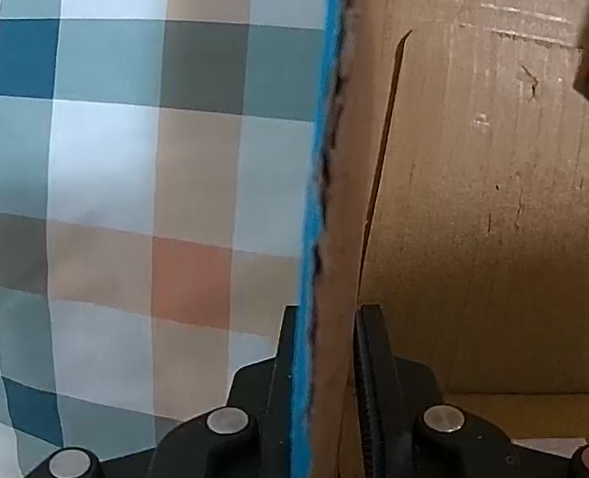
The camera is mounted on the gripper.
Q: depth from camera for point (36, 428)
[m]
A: Around 0.21 meters.
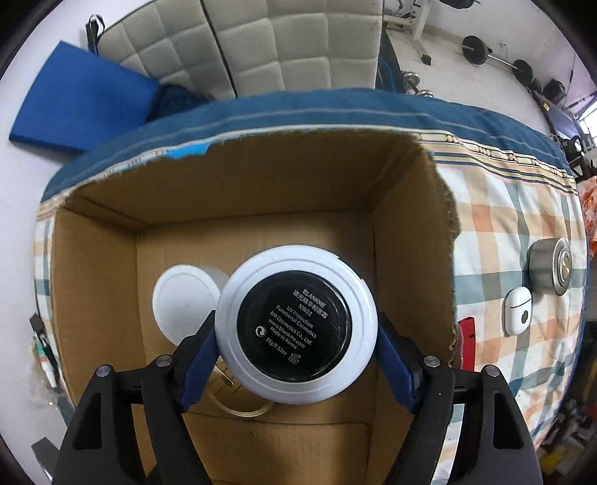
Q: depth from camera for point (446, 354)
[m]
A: Around 0.08 meters.
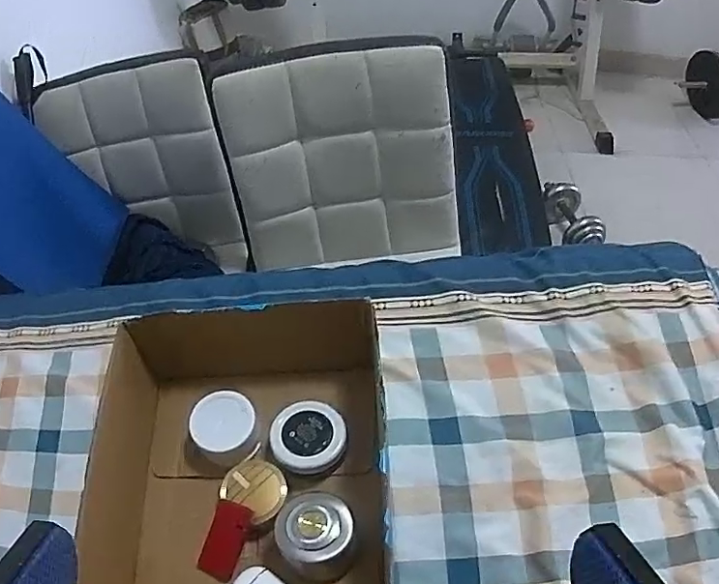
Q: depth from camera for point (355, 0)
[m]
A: Around 2.07 meters.
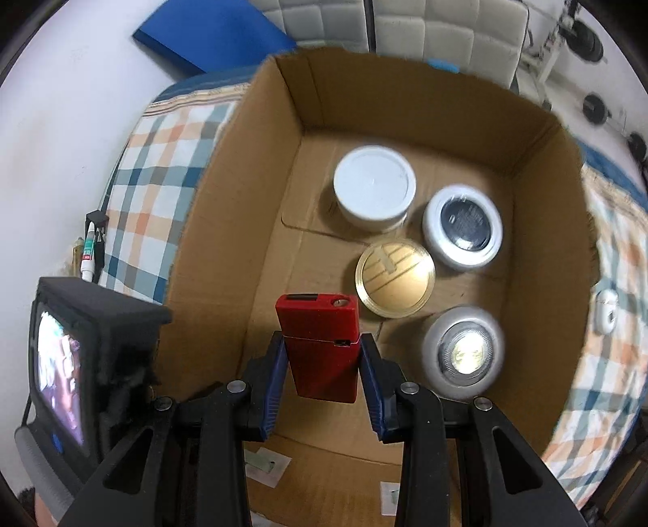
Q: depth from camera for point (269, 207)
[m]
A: Around 0.22 meters.
